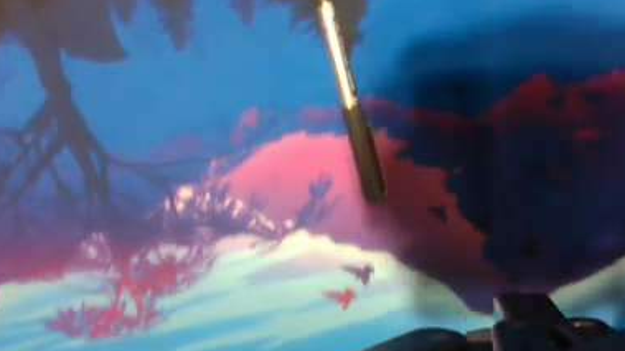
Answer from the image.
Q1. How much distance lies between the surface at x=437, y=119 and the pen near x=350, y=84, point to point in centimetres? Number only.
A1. 5

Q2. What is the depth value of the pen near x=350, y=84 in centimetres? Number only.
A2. 41

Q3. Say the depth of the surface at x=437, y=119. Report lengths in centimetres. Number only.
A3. 41

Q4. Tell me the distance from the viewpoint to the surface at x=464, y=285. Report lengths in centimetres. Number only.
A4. 44

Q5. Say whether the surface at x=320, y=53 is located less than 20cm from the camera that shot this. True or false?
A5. false

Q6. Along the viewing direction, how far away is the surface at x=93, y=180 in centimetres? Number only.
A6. 44

